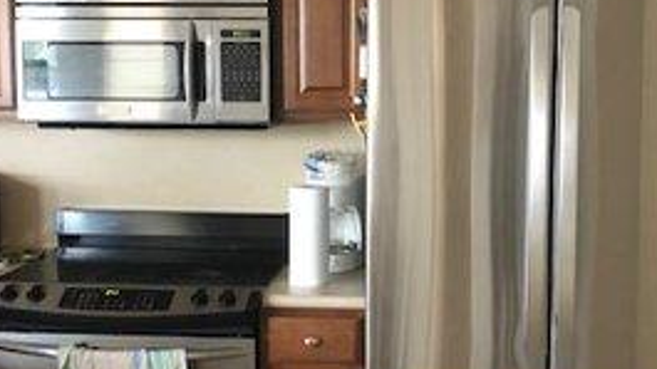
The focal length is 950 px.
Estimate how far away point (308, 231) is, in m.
2.678
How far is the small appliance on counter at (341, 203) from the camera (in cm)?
288.7
